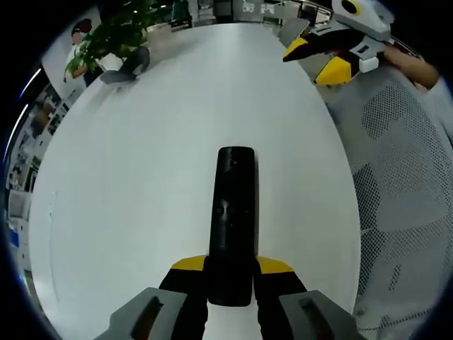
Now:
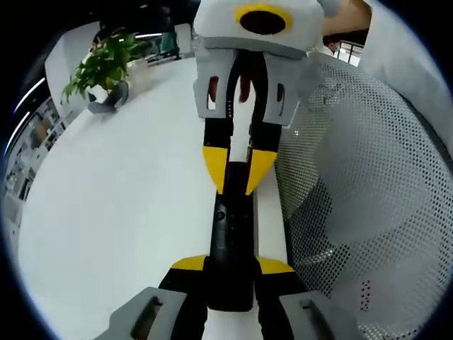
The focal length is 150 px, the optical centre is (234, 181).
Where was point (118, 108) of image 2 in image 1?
[138, 75]
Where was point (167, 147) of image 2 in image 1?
[230, 123]
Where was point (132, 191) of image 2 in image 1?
[195, 179]
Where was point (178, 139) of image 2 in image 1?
[242, 114]
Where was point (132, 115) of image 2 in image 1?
[162, 83]
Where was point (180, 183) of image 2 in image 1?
[263, 170]
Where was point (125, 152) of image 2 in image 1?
[168, 127]
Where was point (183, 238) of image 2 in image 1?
[279, 233]
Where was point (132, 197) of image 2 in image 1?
[197, 187]
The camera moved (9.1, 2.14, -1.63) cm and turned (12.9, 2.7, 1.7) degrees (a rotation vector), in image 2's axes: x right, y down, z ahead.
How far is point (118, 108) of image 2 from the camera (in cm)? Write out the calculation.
Match in image 1: (138, 75)
Lens distortion: too large to triangulate
Estimated depth ≈ 36.1 cm
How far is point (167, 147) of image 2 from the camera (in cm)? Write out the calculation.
Match in image 1: (230, 123)
Lens distortion: too large to triangulate
Estimated depth ≈ 21.8 cm
